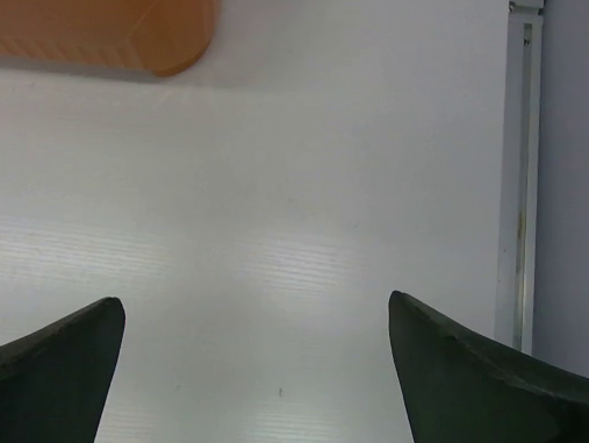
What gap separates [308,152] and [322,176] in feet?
0.09

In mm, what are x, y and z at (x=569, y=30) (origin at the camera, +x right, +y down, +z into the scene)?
(278, -192, 484)

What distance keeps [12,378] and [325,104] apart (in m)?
0.40

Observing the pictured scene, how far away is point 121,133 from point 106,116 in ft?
0.07

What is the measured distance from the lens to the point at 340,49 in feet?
1.52

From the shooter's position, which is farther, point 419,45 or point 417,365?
point 419,45

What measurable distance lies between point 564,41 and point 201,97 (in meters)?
0.37

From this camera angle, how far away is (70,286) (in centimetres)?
39.1

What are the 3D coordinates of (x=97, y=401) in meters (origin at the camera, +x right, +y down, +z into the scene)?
(-0.055, 0.050, 0.122)

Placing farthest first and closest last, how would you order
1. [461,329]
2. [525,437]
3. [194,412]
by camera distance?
1. [194,412]
2. [461,329]
3. [525,437]

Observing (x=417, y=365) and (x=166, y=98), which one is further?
(x=166, y=98)

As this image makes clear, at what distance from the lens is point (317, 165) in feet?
1.43

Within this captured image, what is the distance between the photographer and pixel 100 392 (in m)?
0.12

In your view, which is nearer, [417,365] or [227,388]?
[417,365]

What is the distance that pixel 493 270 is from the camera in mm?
431

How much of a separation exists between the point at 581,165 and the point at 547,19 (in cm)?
18.5

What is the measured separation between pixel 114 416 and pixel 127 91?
29.4 centimetres

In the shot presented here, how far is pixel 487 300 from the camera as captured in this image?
42.4 centimetres

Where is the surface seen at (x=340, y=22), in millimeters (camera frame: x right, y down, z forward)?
(47, -197, 470)

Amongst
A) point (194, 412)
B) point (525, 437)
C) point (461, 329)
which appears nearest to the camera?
point (525, 437)

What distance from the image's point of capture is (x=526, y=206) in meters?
0.46

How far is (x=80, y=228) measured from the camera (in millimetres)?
402

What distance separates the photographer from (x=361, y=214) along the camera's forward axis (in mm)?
430
